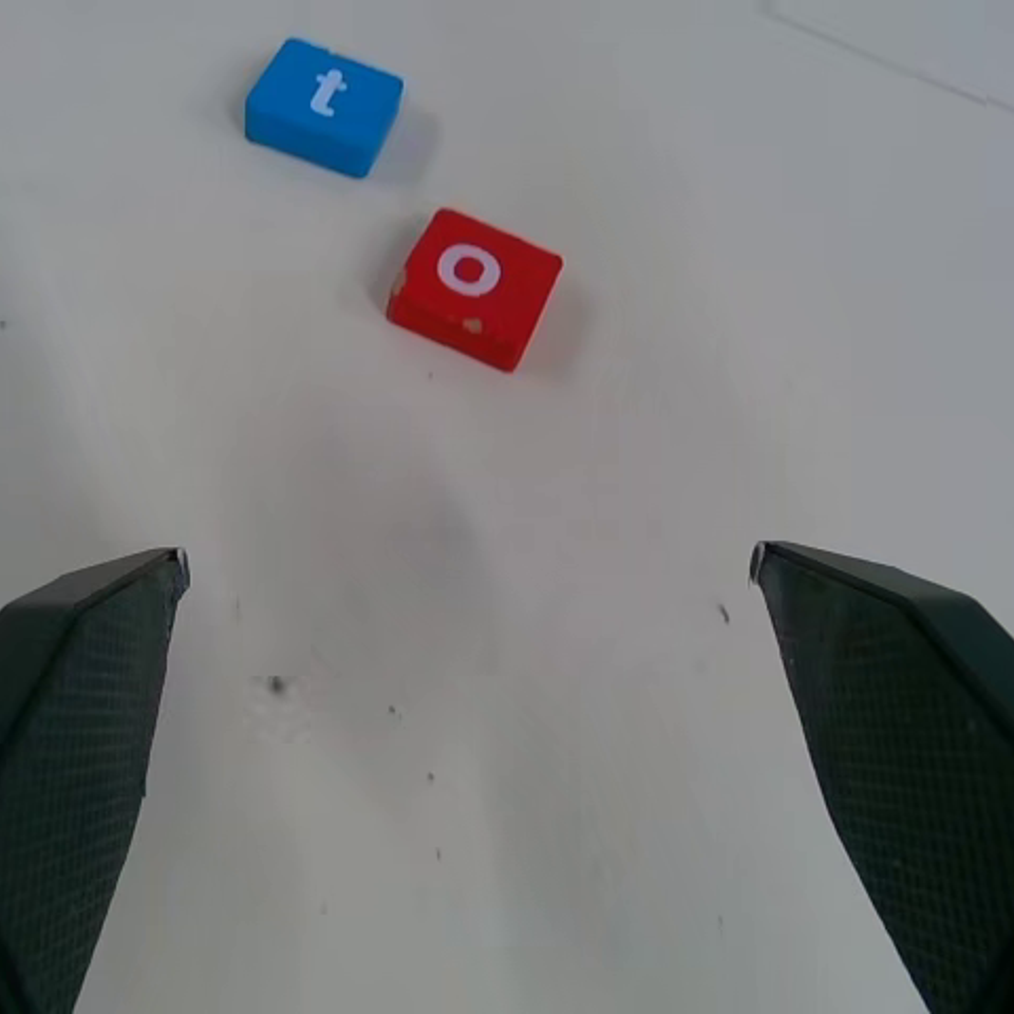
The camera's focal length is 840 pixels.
the small blue square block at (x=322, y=106) depth (from camera) (cm): 20
the small blue square block at (x=322, y=106) measured width (cm): 3
